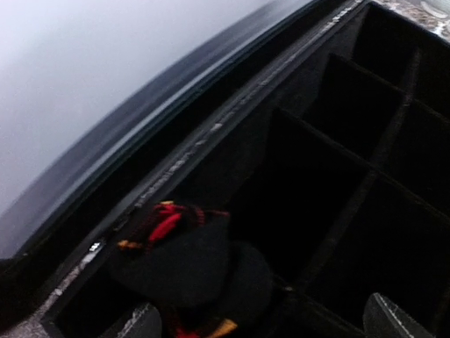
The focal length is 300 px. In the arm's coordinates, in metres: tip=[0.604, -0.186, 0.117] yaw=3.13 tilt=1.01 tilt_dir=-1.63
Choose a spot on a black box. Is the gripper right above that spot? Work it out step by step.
Black box: at (396, 210)
Spot straight below the gripper: (257, 322)
Gap right in the image ≈ 0.084 m
Gap up in the image ≈ 0.060 m
Image right, in the arm's axes = (cos(yaw), sin(yaw)) = (cos(3.13), sin(3.13)) = (-1.000, 0.012)
Image up, in the arm's axes = (-sin(yaw), cos(yaw)) = (-0.012, -1.000)
Move = gap right · image right + gap up · image up = 0.084 · (-1.000, 0.012) + 0.060 · (-0.012, -1.000) = (-0.085, -0.059) m
Goal = tip + move = (0.604, -0.186) + (-0.085, -0.059) = (0.519, -0.245) m
Distance to move = √((-0.085)² + (-0.059)²) = 0.103 m
Lined up (within 0.02 m)? 0.103 ≥ 0.02, so no
